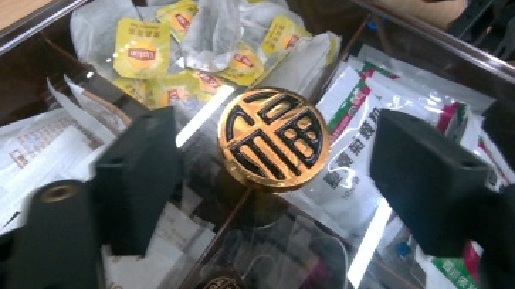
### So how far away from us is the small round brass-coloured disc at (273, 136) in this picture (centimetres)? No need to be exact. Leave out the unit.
9

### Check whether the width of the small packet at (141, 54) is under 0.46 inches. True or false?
False

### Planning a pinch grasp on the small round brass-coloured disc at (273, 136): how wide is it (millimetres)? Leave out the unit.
32

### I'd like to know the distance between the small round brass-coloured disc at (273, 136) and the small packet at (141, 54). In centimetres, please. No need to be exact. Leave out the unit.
11

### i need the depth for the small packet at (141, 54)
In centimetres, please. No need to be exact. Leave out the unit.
17

